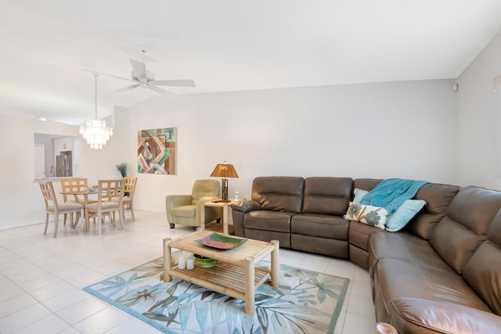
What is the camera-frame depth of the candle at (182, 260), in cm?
234.0
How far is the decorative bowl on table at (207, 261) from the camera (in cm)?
229.7
